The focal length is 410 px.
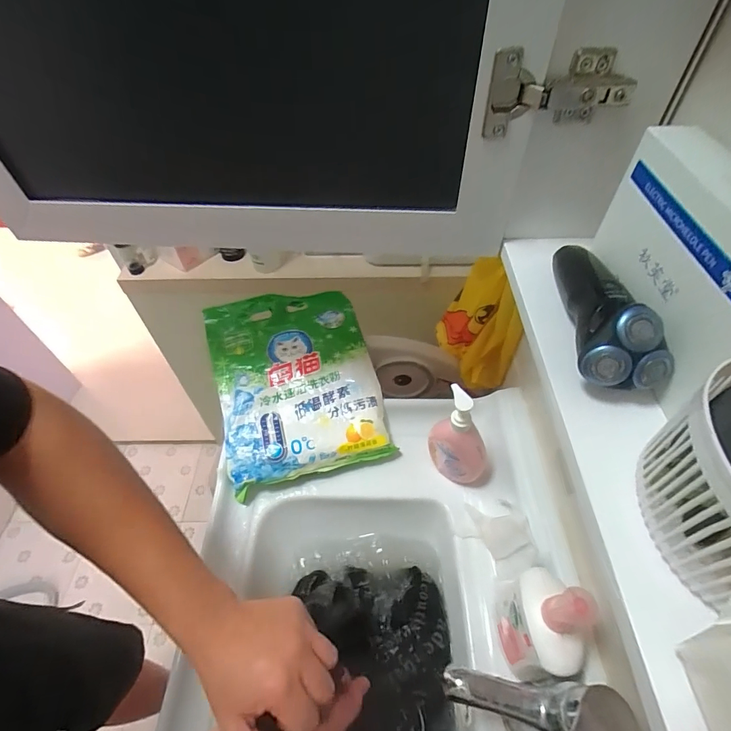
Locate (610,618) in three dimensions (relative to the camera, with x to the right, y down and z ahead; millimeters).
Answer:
(265, 274, 440)

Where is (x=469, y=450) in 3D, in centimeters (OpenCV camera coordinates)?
(14.1, 11.5, 55.3)

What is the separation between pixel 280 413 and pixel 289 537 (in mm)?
191

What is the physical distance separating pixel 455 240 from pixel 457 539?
41.6cm

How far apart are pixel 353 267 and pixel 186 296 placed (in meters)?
0.375

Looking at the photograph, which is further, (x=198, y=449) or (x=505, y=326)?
(x=198, y=449)

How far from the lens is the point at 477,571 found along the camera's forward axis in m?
0.571

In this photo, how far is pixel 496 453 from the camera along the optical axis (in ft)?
2.101

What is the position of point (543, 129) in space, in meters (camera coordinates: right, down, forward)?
(0.147, -0.194, 0.334)

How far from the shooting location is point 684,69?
30.7cm

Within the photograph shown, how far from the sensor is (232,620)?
1.154 feet

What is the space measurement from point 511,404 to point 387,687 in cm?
42.9

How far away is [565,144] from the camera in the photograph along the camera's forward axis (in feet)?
1.144

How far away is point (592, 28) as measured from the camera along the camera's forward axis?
0.937ft

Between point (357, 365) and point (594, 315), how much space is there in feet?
1.402

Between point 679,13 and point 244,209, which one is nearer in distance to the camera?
point 679,13

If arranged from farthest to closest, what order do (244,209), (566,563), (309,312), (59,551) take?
(59,551) → (309,312) → (566,563) → (244,209)

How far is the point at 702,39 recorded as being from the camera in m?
0.293

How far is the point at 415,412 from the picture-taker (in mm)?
678

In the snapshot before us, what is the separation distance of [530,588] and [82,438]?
1.545 ft

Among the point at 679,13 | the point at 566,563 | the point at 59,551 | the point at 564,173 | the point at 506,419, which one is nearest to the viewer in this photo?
the point at 679,13

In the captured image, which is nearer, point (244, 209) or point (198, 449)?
point (244, 209)

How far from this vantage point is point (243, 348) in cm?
70.0
